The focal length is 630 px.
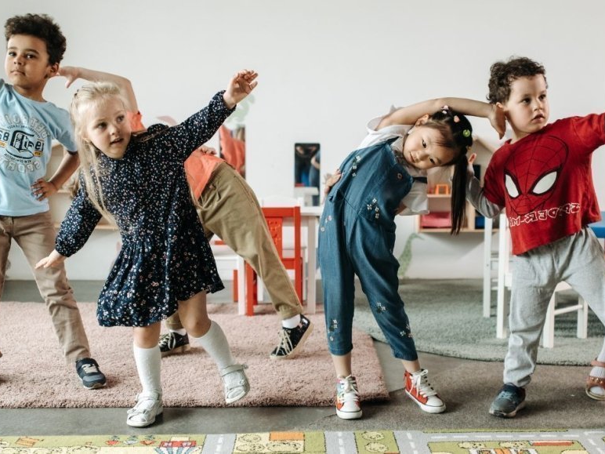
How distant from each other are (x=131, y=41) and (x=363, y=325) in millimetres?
2517

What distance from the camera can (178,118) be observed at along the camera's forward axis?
13.9ft

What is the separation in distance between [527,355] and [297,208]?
1.56m

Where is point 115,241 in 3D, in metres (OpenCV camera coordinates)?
(-1.25, 0.10, 4.26)

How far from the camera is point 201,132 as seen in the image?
166 centimetres

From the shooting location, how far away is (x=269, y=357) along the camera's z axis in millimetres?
2390

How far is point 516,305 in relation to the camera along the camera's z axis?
1.83 meters

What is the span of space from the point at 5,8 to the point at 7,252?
2682mm

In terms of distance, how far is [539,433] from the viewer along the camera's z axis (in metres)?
1.67

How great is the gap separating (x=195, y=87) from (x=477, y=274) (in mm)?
2292

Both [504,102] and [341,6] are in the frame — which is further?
[341,6]

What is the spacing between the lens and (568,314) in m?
3.16

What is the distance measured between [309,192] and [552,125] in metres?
2.58

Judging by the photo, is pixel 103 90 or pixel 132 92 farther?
pixel 132 92

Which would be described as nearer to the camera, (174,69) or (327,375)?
(327,375)

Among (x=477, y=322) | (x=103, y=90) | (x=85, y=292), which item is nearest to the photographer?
(x=103, y=90)

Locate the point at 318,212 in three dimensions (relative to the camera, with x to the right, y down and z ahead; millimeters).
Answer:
(86, -76, 3386)

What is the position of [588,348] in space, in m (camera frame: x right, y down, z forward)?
(1.15, 0.49, 2.50)

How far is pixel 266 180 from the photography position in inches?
169

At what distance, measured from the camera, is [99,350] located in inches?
98.0

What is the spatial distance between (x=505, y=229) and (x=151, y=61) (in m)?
2.61

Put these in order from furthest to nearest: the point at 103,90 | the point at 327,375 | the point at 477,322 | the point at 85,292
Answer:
the point at 85,292 > the point at 477,322 > the point at 327,375 > the point at 103,90

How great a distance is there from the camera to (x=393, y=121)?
175cm
